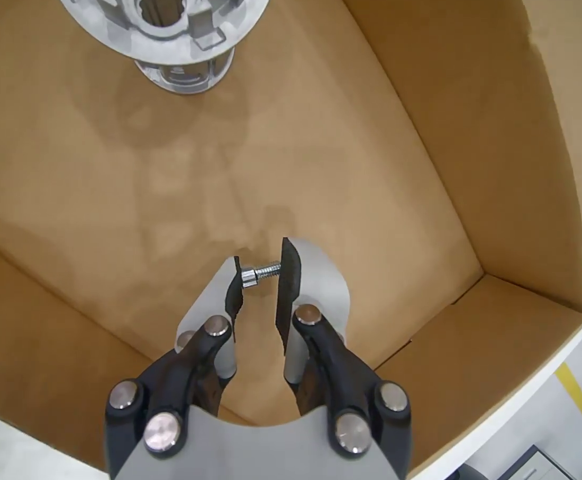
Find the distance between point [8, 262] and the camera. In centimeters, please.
11.2 centimeters
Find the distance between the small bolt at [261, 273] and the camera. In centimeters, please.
11.9 centimeters
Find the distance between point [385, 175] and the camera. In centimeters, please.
16.4 centimeters
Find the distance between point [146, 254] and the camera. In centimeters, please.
13.2 centimeters
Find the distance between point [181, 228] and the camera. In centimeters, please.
13.4 centimeters
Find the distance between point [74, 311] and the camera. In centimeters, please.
12.8 centimeters
